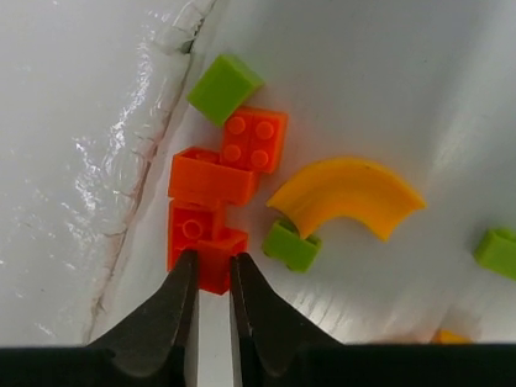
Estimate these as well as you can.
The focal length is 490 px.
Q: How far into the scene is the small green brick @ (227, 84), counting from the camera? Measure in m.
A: 0.133
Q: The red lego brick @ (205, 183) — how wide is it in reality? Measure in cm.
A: 1.5
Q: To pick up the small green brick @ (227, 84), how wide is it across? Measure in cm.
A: 1.7
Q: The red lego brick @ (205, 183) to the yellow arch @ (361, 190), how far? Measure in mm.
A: 44
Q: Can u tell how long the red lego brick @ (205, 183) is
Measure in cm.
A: 2.5
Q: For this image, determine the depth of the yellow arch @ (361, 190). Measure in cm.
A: 13.7
